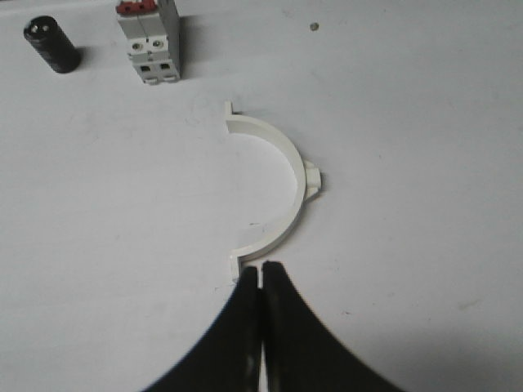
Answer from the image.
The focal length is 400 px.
[request] If I want the fingers aimed exactly at the breaker at (149, 22), how do I shift them without going forward, in inches?
[reply] 3.7 in left and 3.2 in up
[request] alignment move for the black cylinder at (44, 34), in inches?
[reply] 7.5 in left and 2.8 in up
[request] Going 21 in along the direction the fingers point: short of the black cylinder at (44, 34) still? Write 1 for yes and 0 for no.
[reply] 0
